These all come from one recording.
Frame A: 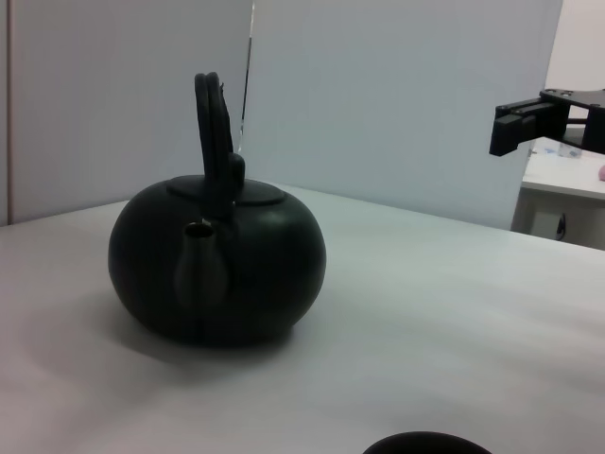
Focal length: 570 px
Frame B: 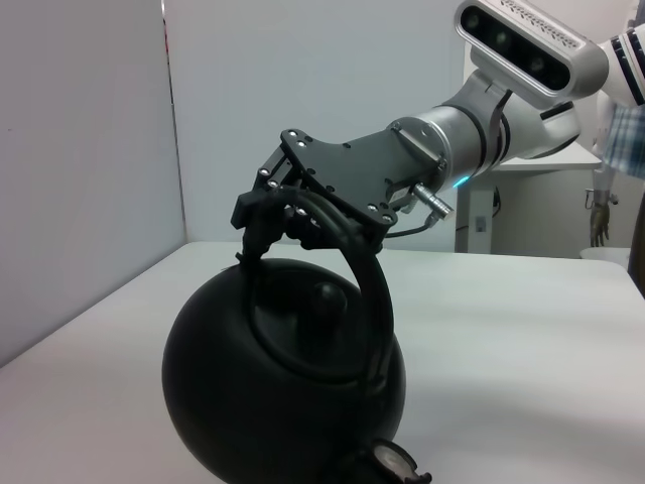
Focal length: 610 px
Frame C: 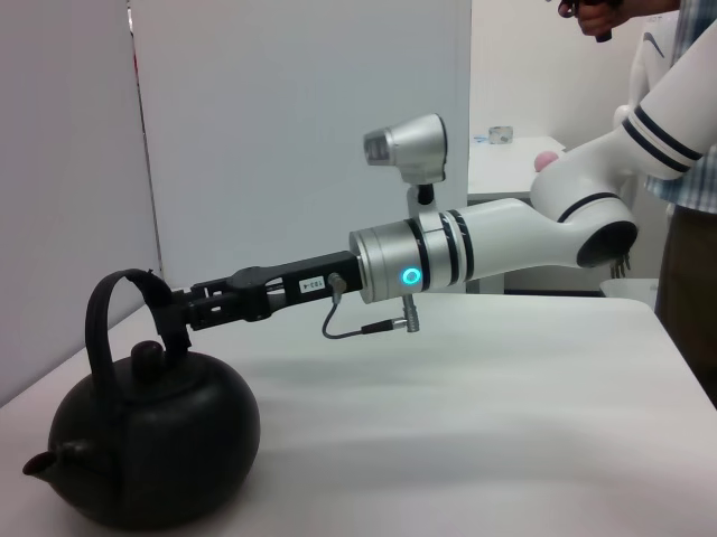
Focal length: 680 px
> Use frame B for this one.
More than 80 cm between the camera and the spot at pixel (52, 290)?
nope
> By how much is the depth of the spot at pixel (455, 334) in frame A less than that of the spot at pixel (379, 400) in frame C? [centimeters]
18.5 cm
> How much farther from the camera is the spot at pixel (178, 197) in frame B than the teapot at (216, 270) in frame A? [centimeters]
63.4 cm
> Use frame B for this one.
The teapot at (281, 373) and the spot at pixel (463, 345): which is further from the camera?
the spot at pixel (463, 345)
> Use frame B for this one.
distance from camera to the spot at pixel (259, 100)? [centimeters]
85.1 cm
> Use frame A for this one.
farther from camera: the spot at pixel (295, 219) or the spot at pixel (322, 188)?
the spot at pixel (322, 188)
